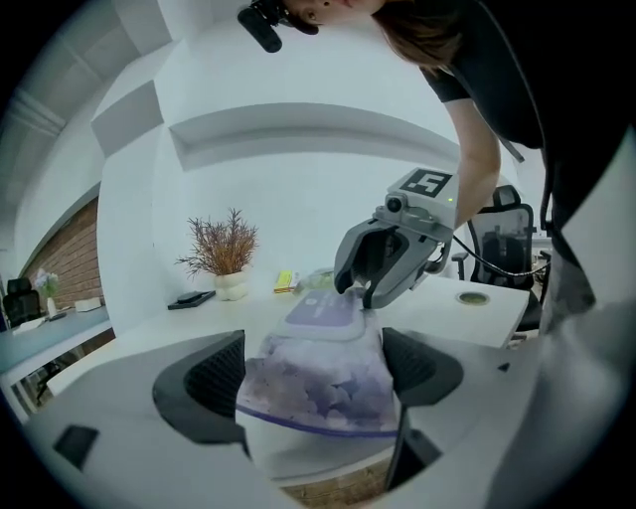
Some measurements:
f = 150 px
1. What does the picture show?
A fisheye view of a bright white room where a person uses a hand-held gripper over a white table, with a purple and white package between the jaws in front and a potted plant behind.
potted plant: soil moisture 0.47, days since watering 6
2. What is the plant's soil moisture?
The plant's soil moisture is 0.47.
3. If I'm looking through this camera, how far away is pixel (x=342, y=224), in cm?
67.2
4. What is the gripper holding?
A purple and white soft package
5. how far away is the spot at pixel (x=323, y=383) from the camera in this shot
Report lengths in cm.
6.7
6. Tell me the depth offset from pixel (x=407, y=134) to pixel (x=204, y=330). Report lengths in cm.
-43.6
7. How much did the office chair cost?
Can't tell from the photo
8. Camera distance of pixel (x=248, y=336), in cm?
21.5
